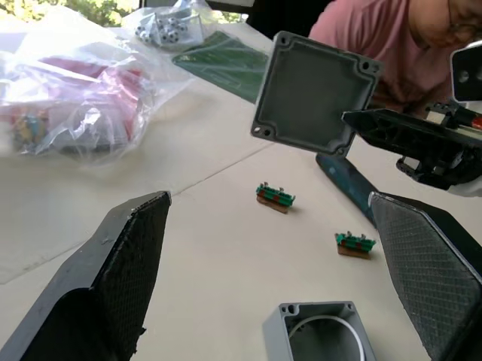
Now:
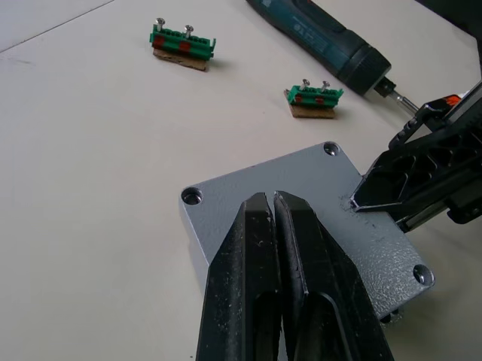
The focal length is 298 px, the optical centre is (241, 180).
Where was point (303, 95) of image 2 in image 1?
[346, 240]
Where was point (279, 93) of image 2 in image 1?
[331, 235]
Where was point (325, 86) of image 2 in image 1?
[363, 237]
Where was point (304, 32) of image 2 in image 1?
[355, 195]
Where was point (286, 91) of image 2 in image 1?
[336, 234]
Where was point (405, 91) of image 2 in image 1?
hidden
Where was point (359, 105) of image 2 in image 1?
hidden
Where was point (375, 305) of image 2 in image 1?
out of view
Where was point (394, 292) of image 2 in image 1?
out of view
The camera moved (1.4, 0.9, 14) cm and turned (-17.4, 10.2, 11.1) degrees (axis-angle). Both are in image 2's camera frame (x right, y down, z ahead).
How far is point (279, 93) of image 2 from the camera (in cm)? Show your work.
Same point in image 1: (331, 235)
Lens distortion: small
Without the rotation = (331, 235) rotated by (17.4, -10.2, -11.1) degrees = (275, 131)
Parallax in y = 131 − 93 = 38 px
Pixels from centre = 131 − 180 = -49 px
Depth = (focal length × move down − pixels from centre × move ahead) / parallax = (298 × 0.9 − (-49) × 14) / 38 = (268.2 − (-686)) / 38 = 954.2 / 38 = 25.1 cm
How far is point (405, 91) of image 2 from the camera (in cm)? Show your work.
Same point in image 1: hidden, so can't triangulate
Depth by eye ≈ 29.0 cm
